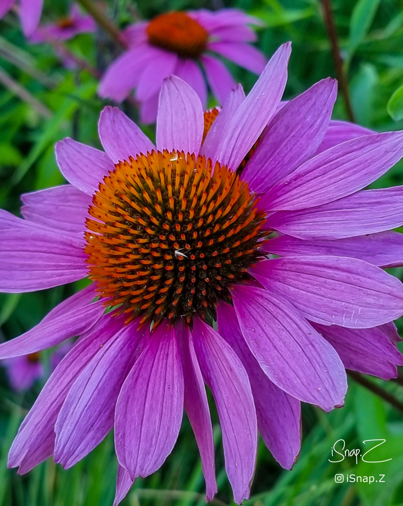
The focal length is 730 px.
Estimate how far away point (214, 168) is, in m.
0.168
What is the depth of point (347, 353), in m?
0.155
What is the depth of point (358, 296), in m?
0.147
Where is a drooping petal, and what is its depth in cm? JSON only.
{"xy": [229, 404], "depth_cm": 15.1}
